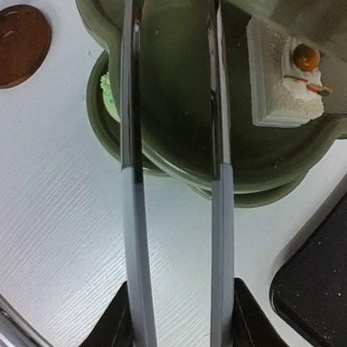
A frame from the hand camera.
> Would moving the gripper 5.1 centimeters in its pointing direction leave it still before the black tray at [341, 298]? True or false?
true
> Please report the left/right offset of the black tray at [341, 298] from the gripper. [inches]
right by 7.6 inches
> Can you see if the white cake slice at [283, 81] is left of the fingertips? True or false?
false
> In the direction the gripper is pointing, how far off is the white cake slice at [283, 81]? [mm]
64 millimeters
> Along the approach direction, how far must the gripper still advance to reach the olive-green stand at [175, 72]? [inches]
3.9 inches
